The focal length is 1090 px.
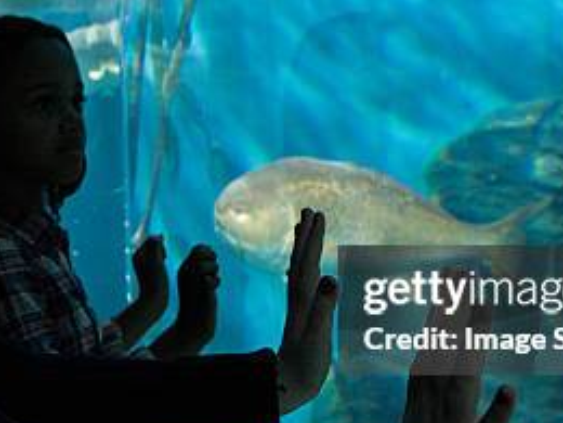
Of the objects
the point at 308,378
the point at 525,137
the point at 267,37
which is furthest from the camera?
the point at 525,137

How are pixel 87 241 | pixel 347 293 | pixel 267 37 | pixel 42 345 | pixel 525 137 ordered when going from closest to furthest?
pixel 42 345 → pixel 347 293 → pixel 87 241 → pixel 267 37 → pixel 525 137

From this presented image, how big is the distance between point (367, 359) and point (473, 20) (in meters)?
4.21

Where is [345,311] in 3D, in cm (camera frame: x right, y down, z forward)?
(16, 25, 280)

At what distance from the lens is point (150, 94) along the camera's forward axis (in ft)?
15.7

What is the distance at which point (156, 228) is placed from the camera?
5696mm

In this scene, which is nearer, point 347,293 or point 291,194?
point 347,293

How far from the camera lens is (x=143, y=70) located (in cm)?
456

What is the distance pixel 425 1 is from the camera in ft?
28.0

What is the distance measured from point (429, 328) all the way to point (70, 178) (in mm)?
1297

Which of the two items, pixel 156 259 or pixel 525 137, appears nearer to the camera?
pixel 156 259

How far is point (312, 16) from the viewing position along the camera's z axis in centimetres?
804

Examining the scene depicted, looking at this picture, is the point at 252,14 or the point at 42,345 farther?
the point at 252,14

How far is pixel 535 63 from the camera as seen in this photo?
8712 millimetres

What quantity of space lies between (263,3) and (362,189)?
1.48 meters

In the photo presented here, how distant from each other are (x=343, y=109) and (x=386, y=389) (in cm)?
275

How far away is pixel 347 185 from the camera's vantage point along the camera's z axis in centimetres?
459

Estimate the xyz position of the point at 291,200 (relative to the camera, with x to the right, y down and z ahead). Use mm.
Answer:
(40, -48, 4716)

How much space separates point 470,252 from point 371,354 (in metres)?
0.76

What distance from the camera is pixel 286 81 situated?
311 inches

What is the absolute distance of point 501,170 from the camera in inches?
254

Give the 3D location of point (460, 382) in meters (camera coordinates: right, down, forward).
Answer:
(0.11, 0.10, 0.68)

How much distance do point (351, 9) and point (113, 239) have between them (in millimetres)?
4564
